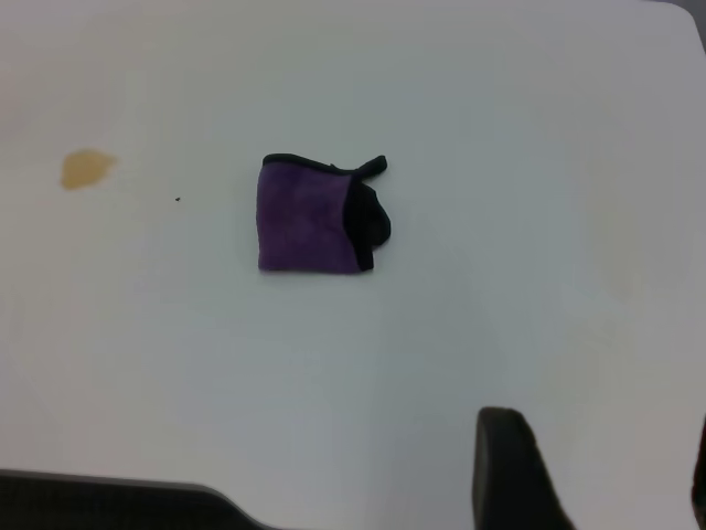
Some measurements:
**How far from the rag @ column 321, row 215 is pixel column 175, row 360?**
Straight line: 0.168 m.

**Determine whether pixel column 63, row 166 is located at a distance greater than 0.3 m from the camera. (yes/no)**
Yes.

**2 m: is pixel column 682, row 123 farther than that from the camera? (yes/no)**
No.

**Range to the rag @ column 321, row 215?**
The camera is 0.569 m from the rag @ column 321, row 215.

